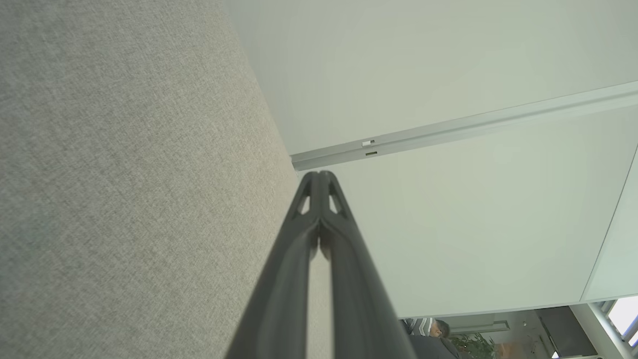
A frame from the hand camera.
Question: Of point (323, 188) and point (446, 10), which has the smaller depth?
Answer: point (323, 188)

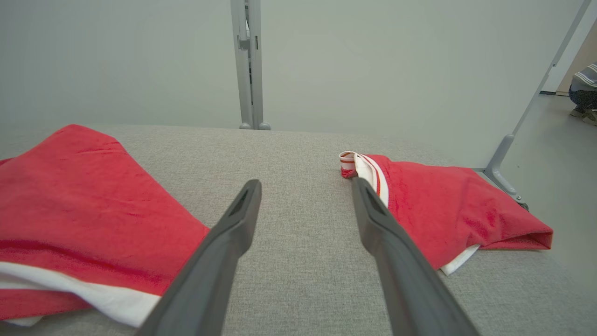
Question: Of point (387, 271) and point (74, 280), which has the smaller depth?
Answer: point (387, 271)

